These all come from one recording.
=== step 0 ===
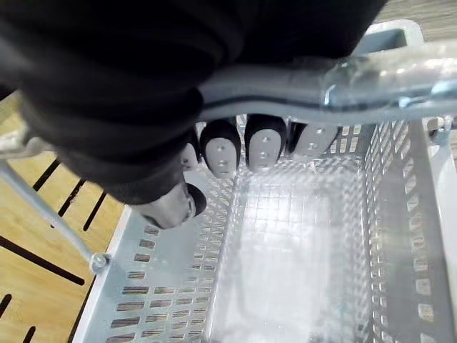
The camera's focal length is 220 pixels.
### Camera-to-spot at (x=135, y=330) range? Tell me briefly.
Maybe 212 mm.

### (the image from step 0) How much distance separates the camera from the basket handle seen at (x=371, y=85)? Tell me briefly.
The basket handle seen at (x=371, y=85) sits about 58 mm away.

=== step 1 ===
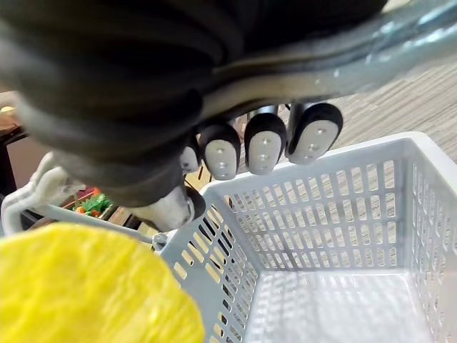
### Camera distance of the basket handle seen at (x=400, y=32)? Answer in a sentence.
The camera is 55 mm from the basket handle seen at (x=400, y=32).

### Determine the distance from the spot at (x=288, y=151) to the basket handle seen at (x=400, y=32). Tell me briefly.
My estimate is 57 mm.

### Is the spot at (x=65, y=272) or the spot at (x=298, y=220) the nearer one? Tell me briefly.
The spot at (x=65, y=272) is in front.

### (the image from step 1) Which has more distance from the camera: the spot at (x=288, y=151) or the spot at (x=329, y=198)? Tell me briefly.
That's the spot at (x=329, y=198).

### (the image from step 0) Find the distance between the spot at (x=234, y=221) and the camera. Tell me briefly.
Close to 363 mm.

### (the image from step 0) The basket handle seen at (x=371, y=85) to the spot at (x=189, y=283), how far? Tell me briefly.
They're about 283 mm apart.

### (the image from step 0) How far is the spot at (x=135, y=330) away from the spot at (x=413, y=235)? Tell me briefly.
I get 252 mm.

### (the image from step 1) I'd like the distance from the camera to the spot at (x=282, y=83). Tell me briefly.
Looks like 69 mm.

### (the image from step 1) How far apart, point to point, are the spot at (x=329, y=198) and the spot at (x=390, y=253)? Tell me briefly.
Around 111 mm, point to point.

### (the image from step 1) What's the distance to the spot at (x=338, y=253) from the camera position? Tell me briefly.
It's 307 mm away.

